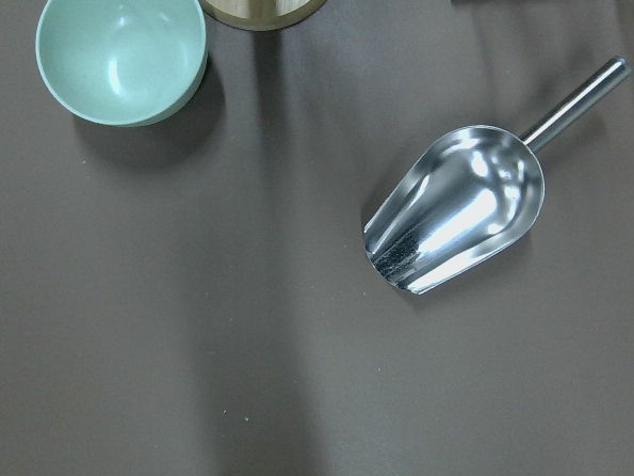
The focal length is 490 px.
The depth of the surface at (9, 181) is 43.8cm.
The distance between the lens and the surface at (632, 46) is 41.1cm.
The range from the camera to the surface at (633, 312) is 39.7cm.
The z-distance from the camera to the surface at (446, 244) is 39.3cm.
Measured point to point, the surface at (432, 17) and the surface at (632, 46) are 17.1cm apart.
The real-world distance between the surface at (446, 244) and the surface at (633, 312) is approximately 16.3cm.
